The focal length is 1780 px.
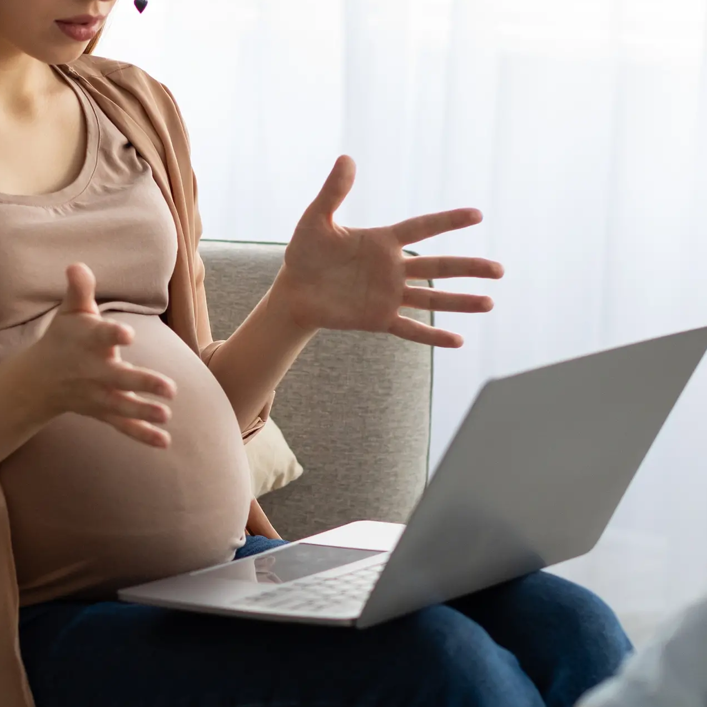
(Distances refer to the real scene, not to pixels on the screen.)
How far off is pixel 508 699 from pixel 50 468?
16.0 inches

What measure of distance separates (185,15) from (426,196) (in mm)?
557

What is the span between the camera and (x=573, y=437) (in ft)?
4.09

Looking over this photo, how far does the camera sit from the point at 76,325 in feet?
4.17

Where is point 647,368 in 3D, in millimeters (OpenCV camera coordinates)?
(206, 11, 1240)

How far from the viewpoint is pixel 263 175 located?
3173 mm

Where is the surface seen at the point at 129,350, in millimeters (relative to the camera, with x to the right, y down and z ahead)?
(-186, -2, 1499)

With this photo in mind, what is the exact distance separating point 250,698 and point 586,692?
263 millimetres

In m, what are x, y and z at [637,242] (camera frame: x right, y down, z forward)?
(0.47, -0.18, 2.92)

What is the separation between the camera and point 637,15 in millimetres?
2868

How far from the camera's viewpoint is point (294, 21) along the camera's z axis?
3.11 metres

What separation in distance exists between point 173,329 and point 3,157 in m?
0.23

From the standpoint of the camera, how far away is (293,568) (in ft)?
4.85

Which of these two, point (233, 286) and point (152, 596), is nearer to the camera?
point (152, 596)

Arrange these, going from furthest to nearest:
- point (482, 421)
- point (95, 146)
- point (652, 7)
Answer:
point (652, 7)
point (95, 146)
point (482, 421)

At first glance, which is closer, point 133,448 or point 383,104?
point 133,448

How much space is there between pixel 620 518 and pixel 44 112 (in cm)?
166

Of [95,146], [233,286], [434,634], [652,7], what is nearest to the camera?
[434,634]

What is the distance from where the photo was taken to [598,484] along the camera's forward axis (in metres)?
1.36

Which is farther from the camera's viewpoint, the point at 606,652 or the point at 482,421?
the point at 606,652

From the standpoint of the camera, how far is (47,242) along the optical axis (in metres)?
1.48

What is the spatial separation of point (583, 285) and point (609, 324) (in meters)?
0.08

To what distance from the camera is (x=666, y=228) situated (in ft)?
9.55
